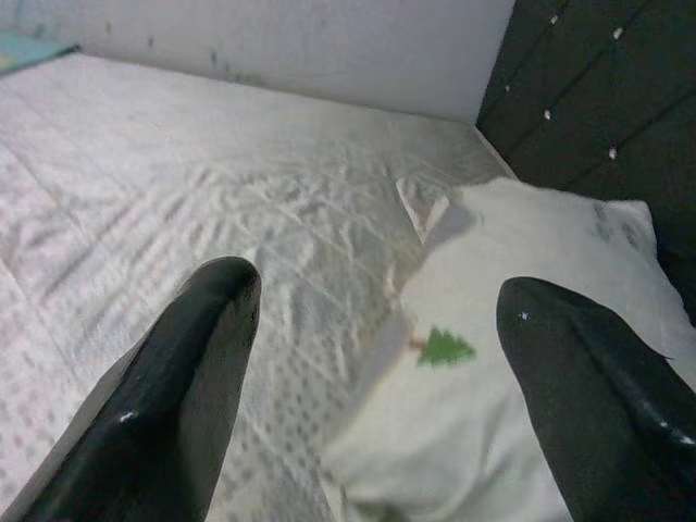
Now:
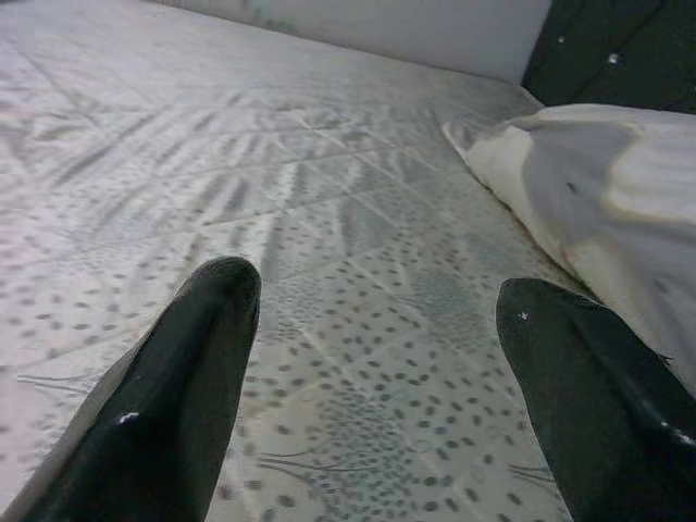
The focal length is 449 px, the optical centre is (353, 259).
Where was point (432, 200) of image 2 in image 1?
[376, 274]
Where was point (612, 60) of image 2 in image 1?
[547, 116]
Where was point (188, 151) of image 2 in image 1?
[159, 245]
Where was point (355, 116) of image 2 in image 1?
[313, 183]
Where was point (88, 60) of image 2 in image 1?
[67, 146]
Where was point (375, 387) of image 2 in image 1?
[309, 474]
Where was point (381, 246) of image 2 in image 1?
[325, 331]
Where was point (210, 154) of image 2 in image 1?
[179, 247]
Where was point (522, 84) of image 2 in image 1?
[476, 124]
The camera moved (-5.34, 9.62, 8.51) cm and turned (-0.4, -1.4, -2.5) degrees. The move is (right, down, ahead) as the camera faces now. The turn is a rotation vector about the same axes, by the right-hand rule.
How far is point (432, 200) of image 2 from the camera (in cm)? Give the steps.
Match in image 1: (376, 274)
Lens distortion: small
With the camera's turn undone = (376, 274) rotated by (0.4, 1.4, 2.5) degrees = (386, 272)
Shift in y = 272 - 200 = 72 px
Pixels from centre = 272 - 259 = 13 px
Depth = (focal length * move down - pixels from centre * move ahead) / shift = (449 * 9.62 - 13 * 8.51) / 72 = (4319.38 - 110.63) / 72 = 4208.75 / 72 = 58.5 cm
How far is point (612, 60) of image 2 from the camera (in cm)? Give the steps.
Match in image 1: (547, 116)
Lens distortion: small
With the camera's turn undone = (547, 116) rotated by (0.4, 1.4, 2.5) degrees = (567, 120)
Shift in y = 120 - 60 = 60 px
Pixels from centre = 120 - 259 = -139 px
Depth = (focal length * move down - pixels from centre * move ahead) / shift = (449 * 9.62 - (-139) * 8.51) / 60 = (4319.38 - (-1182.89)) / 60 = 5502.27 / 60 = 91.7 cm
